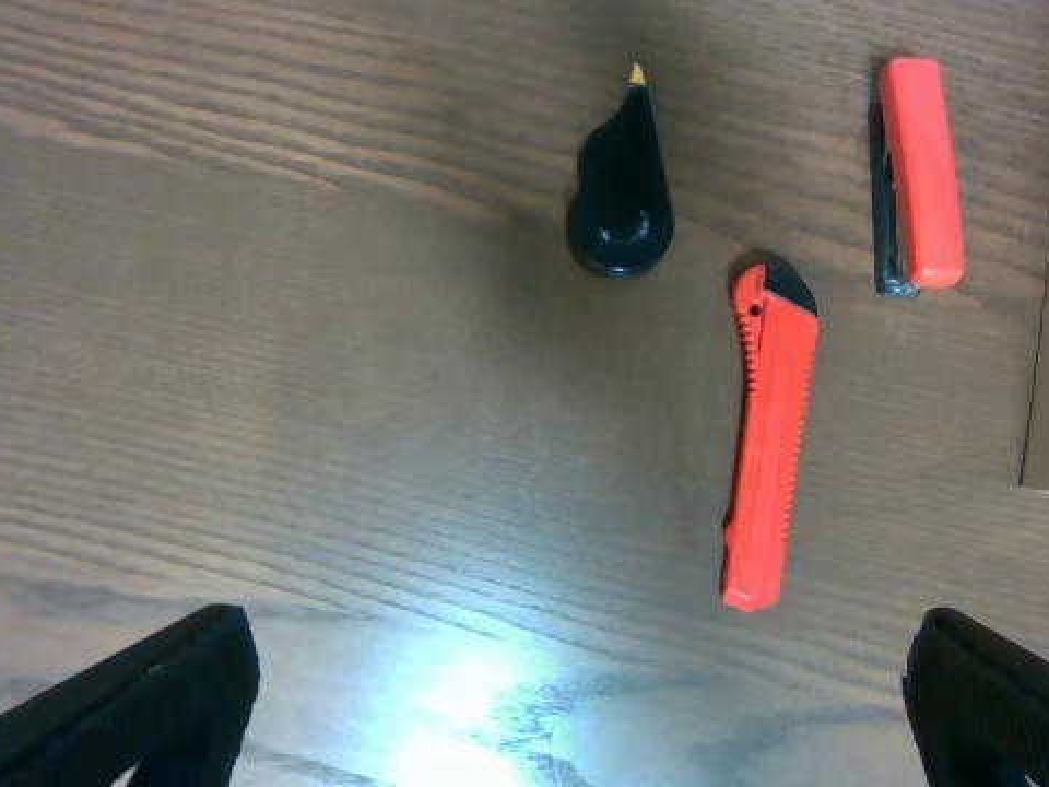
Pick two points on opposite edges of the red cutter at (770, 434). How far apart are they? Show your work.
Real span ≈ 15.0 cm
Opposite edges: (764, 607), (777, 260)
Span in the image = √((777 - 764)² + (607 - 260)²) = 347 px
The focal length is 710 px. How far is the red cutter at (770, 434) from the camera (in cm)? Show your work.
Depth = focal length × real span / span in the image = 710 × 15.0 / 347 = 30.7 cm
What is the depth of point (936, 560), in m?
0.32
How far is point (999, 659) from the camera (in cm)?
7.8
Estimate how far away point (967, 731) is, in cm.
8.2
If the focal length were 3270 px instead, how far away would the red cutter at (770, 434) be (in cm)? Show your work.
Depth = focal length × real span / span in the image = 3270 × 15.0 / 347 = 141.4 cm
